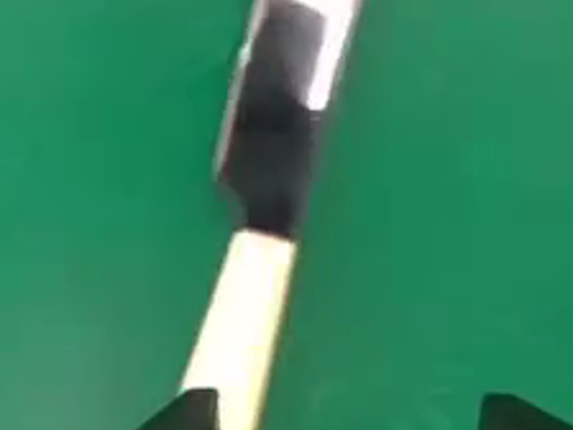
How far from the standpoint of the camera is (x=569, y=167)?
5.96 inches

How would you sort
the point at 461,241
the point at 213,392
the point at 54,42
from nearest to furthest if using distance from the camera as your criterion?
1. the point at 213,392
2. the point at 54,42
3. the point at 461,241

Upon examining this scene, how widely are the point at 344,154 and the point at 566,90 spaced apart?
0.136 feet

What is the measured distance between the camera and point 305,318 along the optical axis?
0.15 meters

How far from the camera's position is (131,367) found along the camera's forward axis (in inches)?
5.72

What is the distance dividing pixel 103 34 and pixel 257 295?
0.159ft

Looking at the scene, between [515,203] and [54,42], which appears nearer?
[54,42]

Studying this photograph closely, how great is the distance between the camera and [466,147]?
146 mm

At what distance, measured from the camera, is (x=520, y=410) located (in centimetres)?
9.7

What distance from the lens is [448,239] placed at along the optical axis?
15.0 centimetres

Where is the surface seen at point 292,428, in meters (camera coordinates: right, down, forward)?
(0.001, 0.040, 0.153)

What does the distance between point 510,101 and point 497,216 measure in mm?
20

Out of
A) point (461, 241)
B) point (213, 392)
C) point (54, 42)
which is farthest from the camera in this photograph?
point (461, 241)

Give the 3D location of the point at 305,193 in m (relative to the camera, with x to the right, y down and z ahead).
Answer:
(0.003, -0.003, 0.138)

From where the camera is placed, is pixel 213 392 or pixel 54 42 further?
pixel 54 42

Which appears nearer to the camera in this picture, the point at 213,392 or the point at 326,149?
the point at 213,392

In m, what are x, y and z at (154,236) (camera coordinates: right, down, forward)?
(-0.022, 0.004, 0.140)

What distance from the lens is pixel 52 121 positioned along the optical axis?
13.3 cm

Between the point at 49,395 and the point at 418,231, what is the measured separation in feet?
0.23

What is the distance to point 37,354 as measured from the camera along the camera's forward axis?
0.467 feet

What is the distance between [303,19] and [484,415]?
0.07 meters

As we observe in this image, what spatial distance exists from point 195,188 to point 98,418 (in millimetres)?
46

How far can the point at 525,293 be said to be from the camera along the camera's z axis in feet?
0.51
